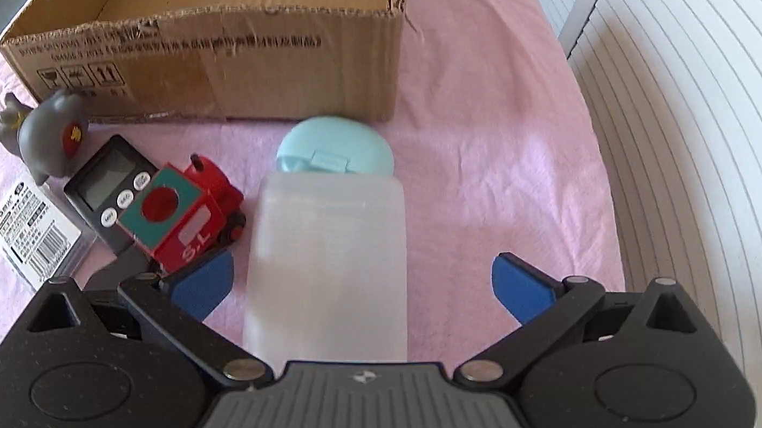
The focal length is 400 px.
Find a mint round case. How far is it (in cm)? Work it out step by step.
Position in the image: (334, 152)
Endpoints: (281, 142), (389, 147)
Size in pixels = √((389 - 281)² + (147 - 142)²) = 108 px
Physical size ≈ 5.6 cm
Distance = focal length · physical size / size in pixels = 400 · 5.6 / 108 = 20.7 cm
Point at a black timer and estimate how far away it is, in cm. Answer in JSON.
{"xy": [113, 184], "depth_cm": 19.6}
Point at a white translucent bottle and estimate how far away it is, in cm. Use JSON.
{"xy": [326, 265], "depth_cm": 14.0}
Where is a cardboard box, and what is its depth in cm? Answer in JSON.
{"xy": [216, 55], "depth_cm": 18.3}
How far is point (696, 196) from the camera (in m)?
0.30
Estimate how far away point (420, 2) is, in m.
0.31
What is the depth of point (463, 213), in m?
0.20
